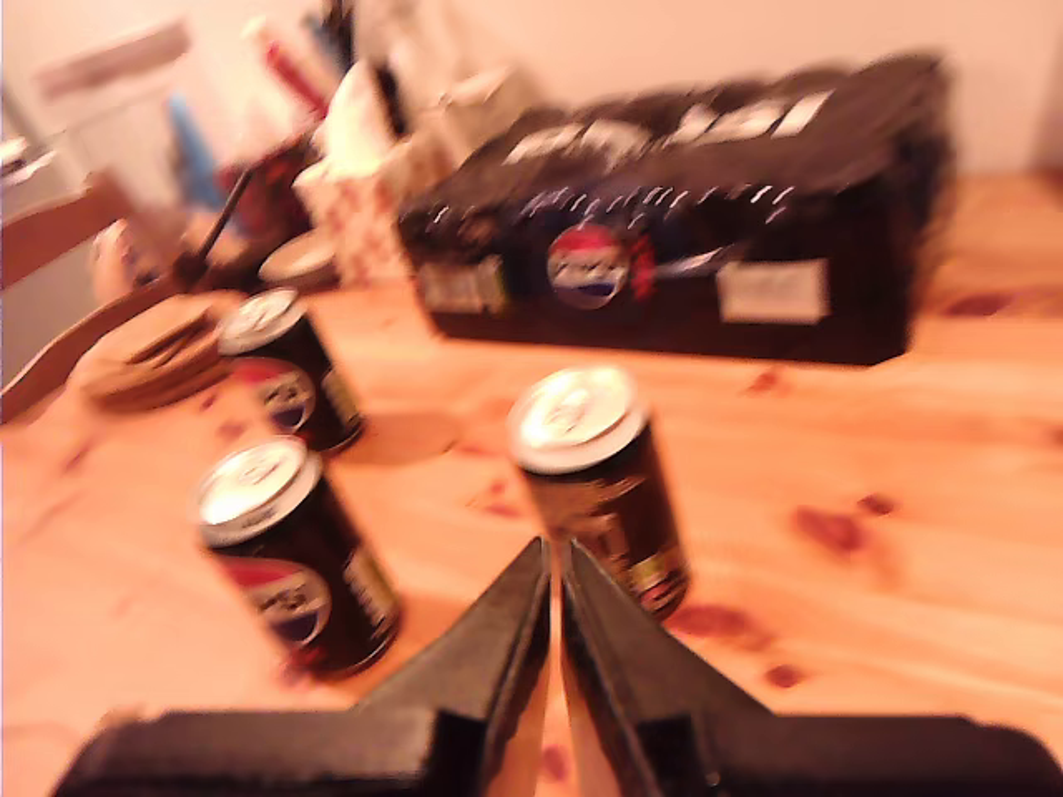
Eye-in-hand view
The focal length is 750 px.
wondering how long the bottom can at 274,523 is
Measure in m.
About 0.121 meters.
